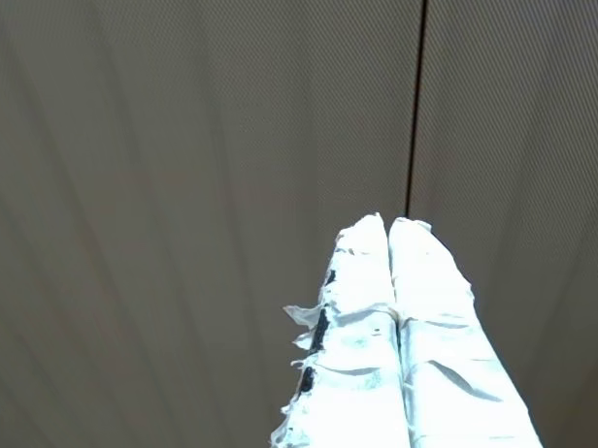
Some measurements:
Which sits further from the lens, the point at [366, 75] or the point at [322, 208]? Tell me briefly. the point at [322, 208]
How far would I have to move to get from the point at [32, 68] to the point at [366, 75] in a straight line? Answer in cm. Tell me briefly. I get 15.7 cm.
Could you estimate how far the point at [145, 99] is from the camera? Answer in cm. Tell me briefly. It's 31.7 cm away.
